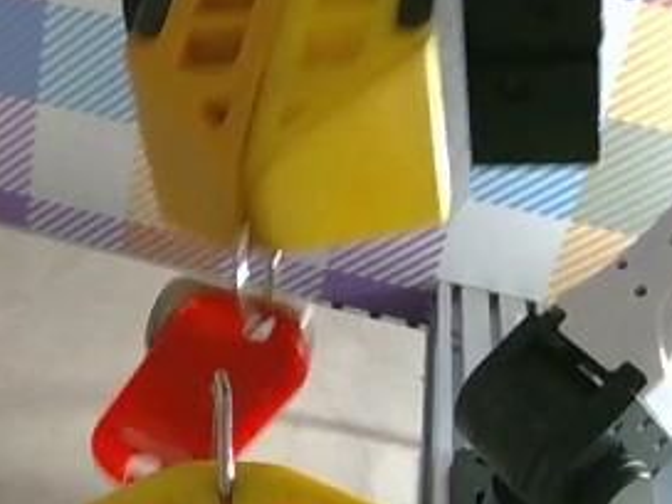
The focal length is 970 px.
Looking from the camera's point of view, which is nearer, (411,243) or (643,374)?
(643,374)

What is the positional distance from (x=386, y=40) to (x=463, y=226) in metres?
0.657

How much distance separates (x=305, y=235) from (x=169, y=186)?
0.087 ft

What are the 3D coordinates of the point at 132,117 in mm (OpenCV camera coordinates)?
(-168, -111, 782)

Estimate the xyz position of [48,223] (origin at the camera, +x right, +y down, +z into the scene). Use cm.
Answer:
(-25.3, -2.5, 83.3)

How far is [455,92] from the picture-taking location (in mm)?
161

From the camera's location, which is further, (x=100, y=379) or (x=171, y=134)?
(x=100, y=379)

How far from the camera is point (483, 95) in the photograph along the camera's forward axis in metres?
0.204

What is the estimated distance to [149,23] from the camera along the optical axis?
156 mm

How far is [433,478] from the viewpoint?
60.4 cm

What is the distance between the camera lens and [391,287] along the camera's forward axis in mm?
826

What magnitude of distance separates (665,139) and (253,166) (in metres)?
0.665

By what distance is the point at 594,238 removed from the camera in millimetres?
789

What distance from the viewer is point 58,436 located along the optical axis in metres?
0.558

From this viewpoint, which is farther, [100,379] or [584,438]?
[100,379]

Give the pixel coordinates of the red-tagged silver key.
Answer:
(198, 389)

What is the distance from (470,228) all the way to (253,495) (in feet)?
2.364

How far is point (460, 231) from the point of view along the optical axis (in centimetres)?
79.7
